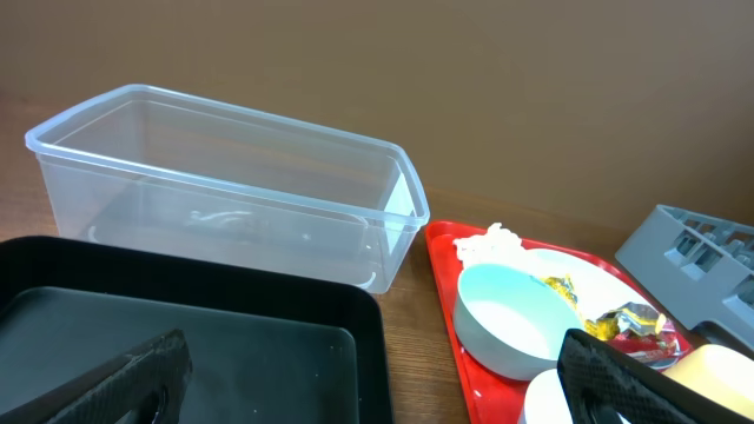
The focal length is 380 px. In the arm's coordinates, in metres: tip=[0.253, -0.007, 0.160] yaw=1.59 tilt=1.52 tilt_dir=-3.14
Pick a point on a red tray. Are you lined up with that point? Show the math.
Red tray: at (454, 306)
Spot straight below the gripper: below the picture
Error right in the picture ≈ 0.116 m
Error up in the picture ≈ 0.198 m
Picture right, in the arm's axes = (cos(yaw), sin(yaw)) = (cos(1.59), sin(1.59)) = (-0.019, 1.000)
Picture up, in the arm's axes = (-sin(yaw), cos(yaw)) = (-1.000, -0.019)
Move = error right × picture right + error up × picture up = 0.116 × (-0.019, 1.000) + 0.198 × (-1.000, -0.019) = (-0.200, 0.112) m
Goal = tip + move = (0.253, -0.007) + (-0.200, 0.112) = (0.053, 0.105) m
Length of the move = √((-0.200)² + 0.112²) = 0.229 m
Lined up (within 0.02 m)? 0.229 ≥ 0.02, so no
